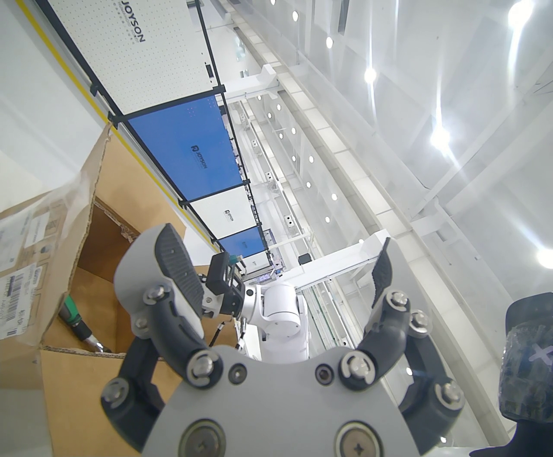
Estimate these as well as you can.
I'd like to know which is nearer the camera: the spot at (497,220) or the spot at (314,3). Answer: In the comparison between the spot at (497,220) and the spot at (314,3), the closer to the camera is the spot at (497,220).
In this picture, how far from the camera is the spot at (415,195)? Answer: The camera sees the spot at (415,195) at a depth of 5.38 m.
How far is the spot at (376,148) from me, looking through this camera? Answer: Judging by eye, the spot at (376,148) is 5.97 m from the camera.
